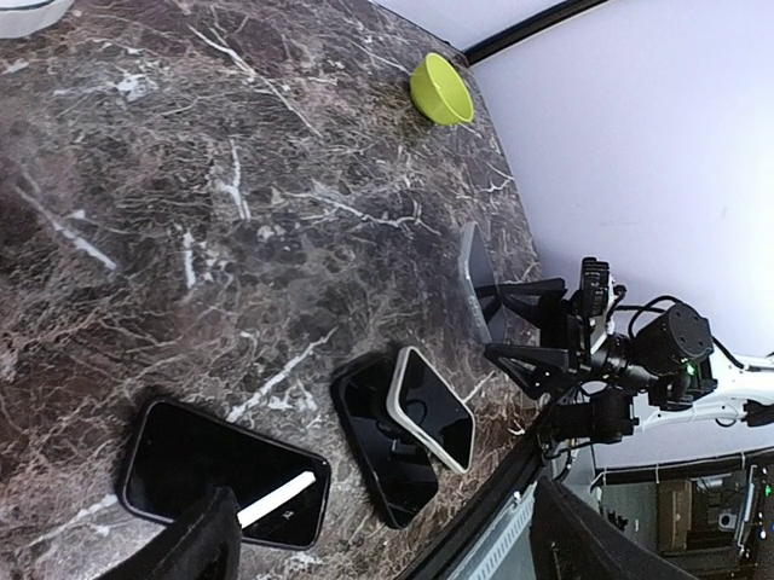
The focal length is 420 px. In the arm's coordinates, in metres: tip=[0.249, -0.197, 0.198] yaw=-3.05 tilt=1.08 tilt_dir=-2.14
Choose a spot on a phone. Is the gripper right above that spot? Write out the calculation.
Phone: at (184, 453)
Spot straight below the gripper: (156, 459)
Error right in the picture ≈ 0.017 m
Error up in the picture ≈ 0.004 m
Picture right, in the arm's axes = (cos(yaw), sin(yaw)) = (cos(-3.05), sin(-3.05)) = (-0.996, -0.091)
Picture up, in the arm's axes = (-sin(yaw), cos(yaw)) = (0.091, -0.996)
Move = error right × picture right + error up × picture up = 0.017 × (-0.996, -0.091) + 0.004 × (0.091, -0.996) = (-0.017, -0.006) m
Target = tip + move = (0.249, -0.197) + (-0.017, -0.006) = (0.232, -0.203) m
Length of the move = √((-0.017)² + (-0.006)²) = 0.018 m
Lined up (within 0.02 m)? 0.018 < 0.02, so yes
